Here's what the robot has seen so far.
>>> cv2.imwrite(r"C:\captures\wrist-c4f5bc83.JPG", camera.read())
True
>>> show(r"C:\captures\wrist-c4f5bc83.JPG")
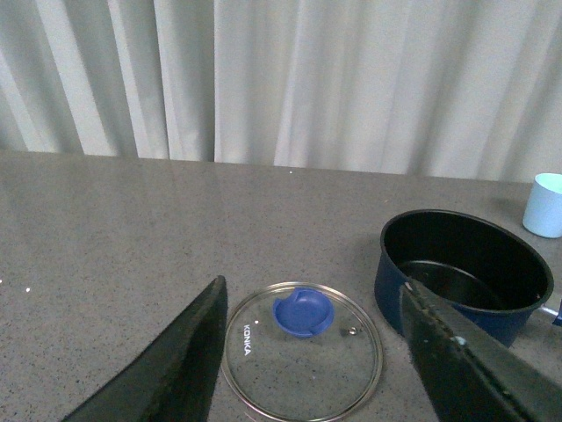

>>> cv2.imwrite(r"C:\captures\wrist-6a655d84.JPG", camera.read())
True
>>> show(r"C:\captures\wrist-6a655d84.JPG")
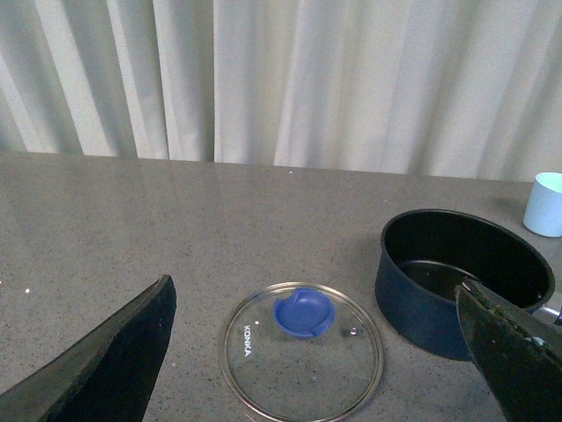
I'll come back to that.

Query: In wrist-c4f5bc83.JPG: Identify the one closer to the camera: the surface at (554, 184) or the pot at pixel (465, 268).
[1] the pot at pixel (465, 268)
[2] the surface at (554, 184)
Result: [1]
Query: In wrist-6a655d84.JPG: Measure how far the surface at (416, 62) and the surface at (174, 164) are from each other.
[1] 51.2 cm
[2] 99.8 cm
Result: [1]
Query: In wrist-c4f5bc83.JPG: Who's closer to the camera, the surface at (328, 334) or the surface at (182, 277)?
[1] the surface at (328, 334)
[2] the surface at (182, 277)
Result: [1]
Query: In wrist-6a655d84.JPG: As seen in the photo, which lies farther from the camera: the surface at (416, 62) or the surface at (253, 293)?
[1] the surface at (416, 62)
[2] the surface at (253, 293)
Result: [1]
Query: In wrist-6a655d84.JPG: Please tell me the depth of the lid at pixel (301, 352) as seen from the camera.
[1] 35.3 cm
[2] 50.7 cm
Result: [1]
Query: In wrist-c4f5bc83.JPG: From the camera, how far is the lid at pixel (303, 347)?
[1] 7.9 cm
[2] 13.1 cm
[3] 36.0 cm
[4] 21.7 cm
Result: [3]
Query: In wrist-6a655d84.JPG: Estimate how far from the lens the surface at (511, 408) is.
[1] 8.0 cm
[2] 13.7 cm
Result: [1]
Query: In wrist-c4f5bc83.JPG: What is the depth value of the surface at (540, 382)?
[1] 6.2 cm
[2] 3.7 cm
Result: [1]
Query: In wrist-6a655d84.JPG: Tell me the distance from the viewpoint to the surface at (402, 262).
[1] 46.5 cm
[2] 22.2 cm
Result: [1]
